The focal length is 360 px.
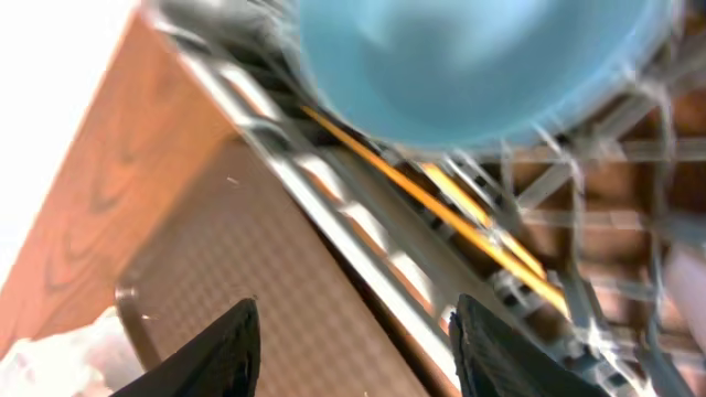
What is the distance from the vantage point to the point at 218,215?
1.167 ft

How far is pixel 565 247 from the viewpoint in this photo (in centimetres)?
21.8

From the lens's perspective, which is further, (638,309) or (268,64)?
(268,64)

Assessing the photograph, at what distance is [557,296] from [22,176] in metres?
0.627

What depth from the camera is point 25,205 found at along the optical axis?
0.516 metres

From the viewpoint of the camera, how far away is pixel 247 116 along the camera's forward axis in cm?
20.6

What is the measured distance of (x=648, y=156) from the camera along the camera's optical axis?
0.193 metres

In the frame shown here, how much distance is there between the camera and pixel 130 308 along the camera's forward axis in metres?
0.432

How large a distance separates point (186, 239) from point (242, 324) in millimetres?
335

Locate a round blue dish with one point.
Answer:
[474,66]

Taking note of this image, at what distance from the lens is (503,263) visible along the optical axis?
219 millimetres

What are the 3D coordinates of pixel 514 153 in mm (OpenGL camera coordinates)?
(101, 26, -218)

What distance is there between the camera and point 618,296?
20.8 centimetres

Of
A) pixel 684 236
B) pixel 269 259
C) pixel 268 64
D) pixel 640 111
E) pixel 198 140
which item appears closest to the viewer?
pixel 684 236

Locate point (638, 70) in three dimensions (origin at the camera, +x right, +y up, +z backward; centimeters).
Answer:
(15.1, 6.7, -18.6)

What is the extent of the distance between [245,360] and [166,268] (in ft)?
1.211

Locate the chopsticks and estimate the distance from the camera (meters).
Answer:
[463,199], 0.230 meters

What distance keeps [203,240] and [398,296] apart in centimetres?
26.6

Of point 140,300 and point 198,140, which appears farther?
point 140,300
